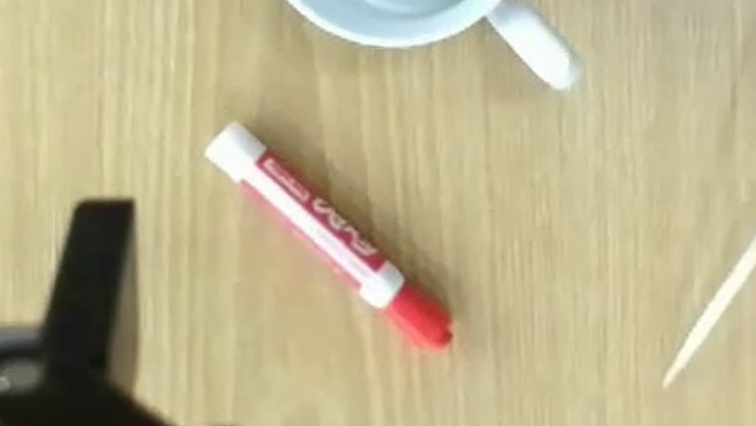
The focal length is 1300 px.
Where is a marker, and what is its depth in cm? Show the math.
Location: (240, 157)
Edge pixels: (219, 135), (448, 345)
Size in the image = √((448 - 219)² + (345 - 135)²) = 311 px
Real size ≈ 12.0 cm
Distance from the camera = focal length × real size / size in the image = 1300 × 12.0 / 311 = 50.2 cm
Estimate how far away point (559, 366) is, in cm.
51.2
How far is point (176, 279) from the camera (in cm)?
54.2
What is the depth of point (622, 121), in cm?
49.8
